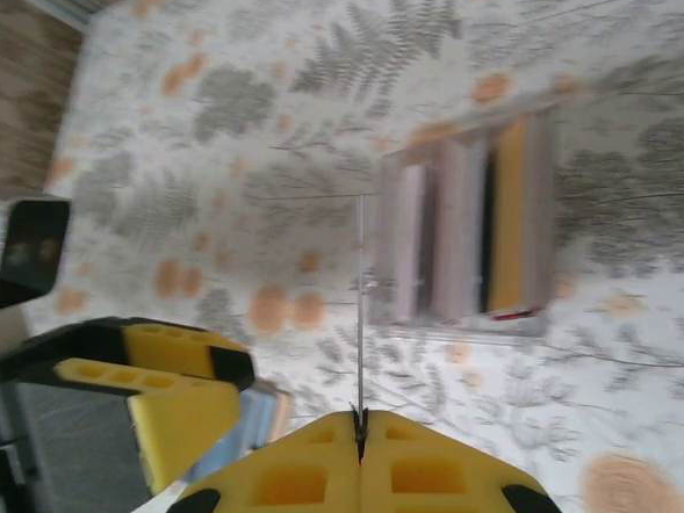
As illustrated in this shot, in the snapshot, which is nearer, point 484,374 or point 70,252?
point 484,374

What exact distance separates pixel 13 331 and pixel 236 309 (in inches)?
8.28

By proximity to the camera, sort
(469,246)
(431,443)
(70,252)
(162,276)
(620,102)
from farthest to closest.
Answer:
(70,252) → (162,276) → (620,102) → (469,246) → (431,443)

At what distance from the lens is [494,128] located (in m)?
0.282

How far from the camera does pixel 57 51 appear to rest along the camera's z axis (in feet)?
2.430

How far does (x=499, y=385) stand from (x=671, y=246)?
0.364 ft

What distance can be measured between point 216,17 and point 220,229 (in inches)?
9.91

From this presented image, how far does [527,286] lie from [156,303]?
38.1cm

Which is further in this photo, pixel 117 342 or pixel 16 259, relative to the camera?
pixel 117 342

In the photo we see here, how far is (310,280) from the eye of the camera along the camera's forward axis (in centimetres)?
34.4

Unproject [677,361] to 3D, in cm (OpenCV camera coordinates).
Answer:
(15.6, 4.9, 20.4)

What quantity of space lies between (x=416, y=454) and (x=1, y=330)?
17.4 cm

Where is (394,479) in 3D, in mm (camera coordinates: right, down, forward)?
(8, 32, 64)

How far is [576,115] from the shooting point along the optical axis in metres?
0.254

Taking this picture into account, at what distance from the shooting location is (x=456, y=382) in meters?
0.263

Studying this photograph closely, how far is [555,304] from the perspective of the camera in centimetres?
23.9

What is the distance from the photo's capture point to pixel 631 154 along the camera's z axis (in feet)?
0.764

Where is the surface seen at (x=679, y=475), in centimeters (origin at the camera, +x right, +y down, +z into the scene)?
(15.1, 9.8, 19.5)

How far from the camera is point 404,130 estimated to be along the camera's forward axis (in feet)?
1.055

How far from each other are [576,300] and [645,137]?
0.092 metres

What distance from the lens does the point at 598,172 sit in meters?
0.241

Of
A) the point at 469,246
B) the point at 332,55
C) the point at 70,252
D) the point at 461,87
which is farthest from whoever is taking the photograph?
the point at 70,252

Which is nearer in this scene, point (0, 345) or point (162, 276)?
point (0, 345)
